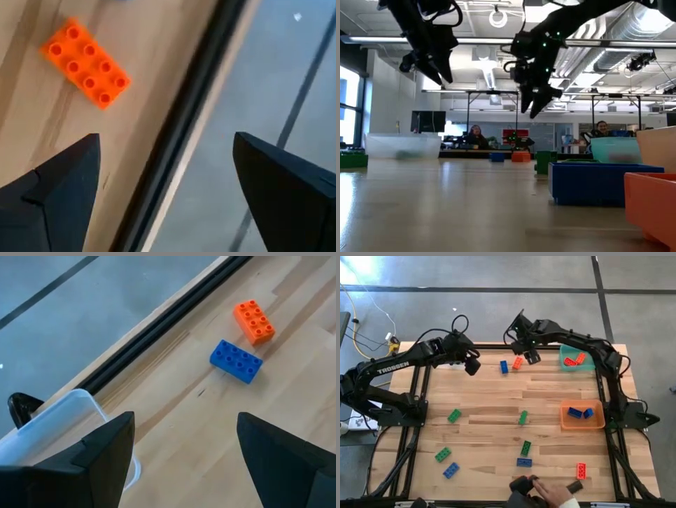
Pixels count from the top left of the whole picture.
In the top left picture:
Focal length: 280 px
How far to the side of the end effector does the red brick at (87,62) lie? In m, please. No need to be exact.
Probably 0.05 m left.

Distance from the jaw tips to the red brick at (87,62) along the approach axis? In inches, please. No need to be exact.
The red brick at (87,62): 4 in.

